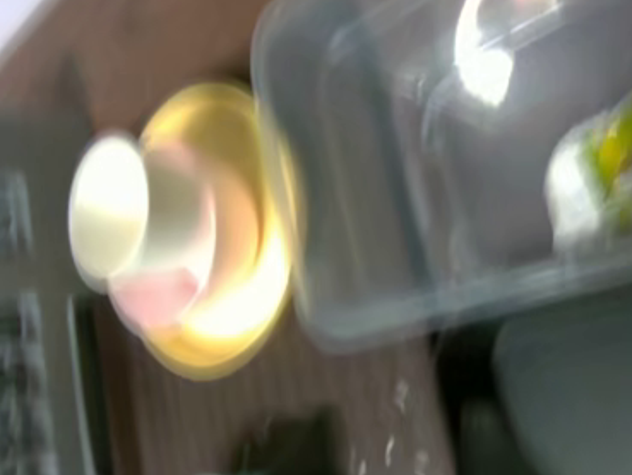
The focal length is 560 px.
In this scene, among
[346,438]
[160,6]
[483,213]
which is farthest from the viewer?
[160,6]

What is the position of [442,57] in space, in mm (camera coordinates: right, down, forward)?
(63, -89, 270)

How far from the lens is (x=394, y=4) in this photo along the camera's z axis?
0.727 feet

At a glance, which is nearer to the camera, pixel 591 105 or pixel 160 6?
pixel 591 105

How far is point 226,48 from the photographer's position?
0.405 m

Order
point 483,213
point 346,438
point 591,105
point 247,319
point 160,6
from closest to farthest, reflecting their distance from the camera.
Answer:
1. point 591,105
2. point 483,213
3. point 346,438
4. point 247,319
5. point 160,6

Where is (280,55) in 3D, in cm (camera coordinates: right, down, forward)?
(-1.3, -7.1, 22.2)

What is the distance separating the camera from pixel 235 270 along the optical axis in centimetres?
33.8

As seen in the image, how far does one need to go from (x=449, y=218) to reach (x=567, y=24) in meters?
0.104

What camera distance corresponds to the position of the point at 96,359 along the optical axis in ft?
1.513

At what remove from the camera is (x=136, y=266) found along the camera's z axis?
12.08 inches

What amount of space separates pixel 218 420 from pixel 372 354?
0.466ft

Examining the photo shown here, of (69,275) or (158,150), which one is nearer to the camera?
(158,150)

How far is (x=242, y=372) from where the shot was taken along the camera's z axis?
37.5cm

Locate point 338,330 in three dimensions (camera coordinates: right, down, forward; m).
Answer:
(0.008, 0.032, 0.194)

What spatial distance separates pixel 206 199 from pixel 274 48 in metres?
0.119

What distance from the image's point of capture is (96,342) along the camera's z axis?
1.529ft

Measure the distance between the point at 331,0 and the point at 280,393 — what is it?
23.5 centimetres

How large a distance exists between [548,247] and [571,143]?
50 mm

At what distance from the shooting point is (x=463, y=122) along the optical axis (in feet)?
0.885

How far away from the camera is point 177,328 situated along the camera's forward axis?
15.89 inches

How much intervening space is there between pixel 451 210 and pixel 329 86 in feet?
0.281

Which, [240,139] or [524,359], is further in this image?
[240,139]
